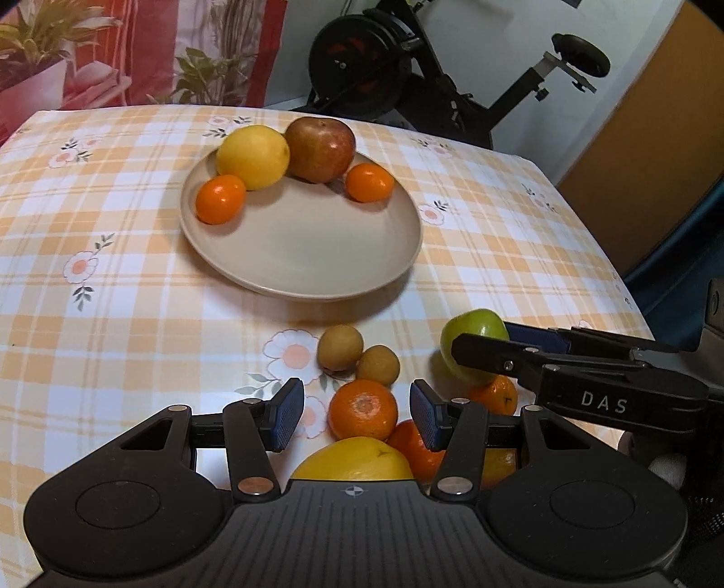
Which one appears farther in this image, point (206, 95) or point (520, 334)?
point (206, 95)

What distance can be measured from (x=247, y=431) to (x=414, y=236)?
0.725ft

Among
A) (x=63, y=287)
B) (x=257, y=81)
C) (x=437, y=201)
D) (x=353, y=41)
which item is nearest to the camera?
(x=63, y=287)

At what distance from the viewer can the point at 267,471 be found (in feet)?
0.22

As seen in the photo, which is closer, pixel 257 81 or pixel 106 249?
pixel 106 249

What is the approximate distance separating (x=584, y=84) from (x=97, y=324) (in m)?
1.26

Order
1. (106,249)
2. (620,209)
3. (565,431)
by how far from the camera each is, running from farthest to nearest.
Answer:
(620,209), (106,249), (565,431)

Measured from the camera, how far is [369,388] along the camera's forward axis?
7.03 inches

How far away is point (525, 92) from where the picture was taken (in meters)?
0.83

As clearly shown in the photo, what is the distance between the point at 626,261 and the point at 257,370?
0.96 m

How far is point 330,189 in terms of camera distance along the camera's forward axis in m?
0.30

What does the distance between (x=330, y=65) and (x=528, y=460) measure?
4.918 ft

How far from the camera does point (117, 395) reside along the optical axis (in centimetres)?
15.8

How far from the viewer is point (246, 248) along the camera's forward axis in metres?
0.24

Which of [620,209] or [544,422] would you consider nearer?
[544,422]

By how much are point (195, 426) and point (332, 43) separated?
4.858 feet

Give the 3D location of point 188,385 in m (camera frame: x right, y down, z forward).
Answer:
(-0.097, 0.046, 0.178)

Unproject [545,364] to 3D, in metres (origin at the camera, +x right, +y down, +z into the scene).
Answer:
(0.091, 0.027, 0.140)

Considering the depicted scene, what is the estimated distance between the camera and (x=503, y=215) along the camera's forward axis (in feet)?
1.26

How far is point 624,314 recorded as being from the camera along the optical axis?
36.5 cm

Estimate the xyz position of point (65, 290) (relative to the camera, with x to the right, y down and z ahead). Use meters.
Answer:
(-0.206, -0.012, 0.176)

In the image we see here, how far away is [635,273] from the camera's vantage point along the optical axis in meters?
0.70

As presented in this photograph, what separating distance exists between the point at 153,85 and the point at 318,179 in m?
0.57
